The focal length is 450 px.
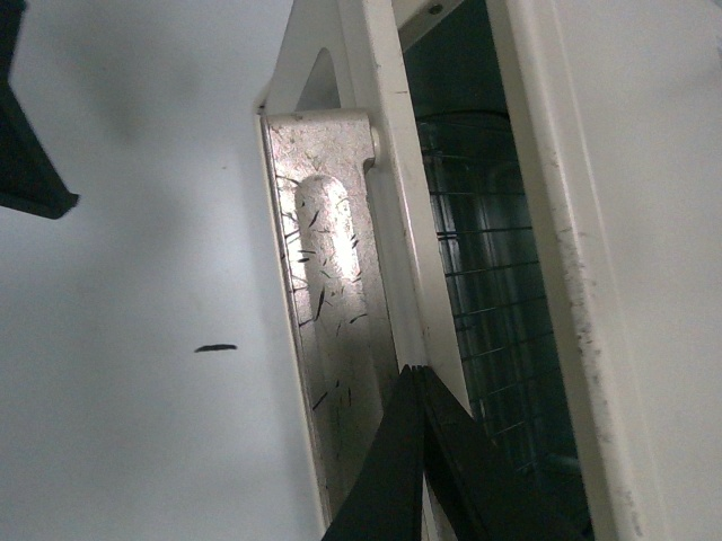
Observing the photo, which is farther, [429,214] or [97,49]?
[97,49]

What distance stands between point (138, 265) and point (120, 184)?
45 mm

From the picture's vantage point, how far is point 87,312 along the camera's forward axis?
228 millimetres

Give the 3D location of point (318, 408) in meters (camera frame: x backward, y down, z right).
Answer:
(-0.098, 0.029, -0.009)

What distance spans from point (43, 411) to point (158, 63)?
200 millimetres

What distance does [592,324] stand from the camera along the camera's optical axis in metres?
0.108

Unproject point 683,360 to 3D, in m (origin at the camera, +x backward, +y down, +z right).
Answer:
(-0.132, 0.025, 0.095)

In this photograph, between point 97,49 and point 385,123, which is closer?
point 385,123

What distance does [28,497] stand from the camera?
0.206 metres

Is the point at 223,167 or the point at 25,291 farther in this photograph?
the point at 223,167

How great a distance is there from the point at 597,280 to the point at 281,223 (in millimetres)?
78

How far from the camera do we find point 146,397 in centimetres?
23.6

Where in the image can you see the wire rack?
[474, 282]

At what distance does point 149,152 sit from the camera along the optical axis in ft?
0.829

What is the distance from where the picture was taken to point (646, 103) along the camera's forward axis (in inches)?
5.65

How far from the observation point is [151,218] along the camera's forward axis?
0.249 meters

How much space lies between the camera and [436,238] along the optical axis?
0.102m

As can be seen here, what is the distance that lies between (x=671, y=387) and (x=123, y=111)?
0.282 m
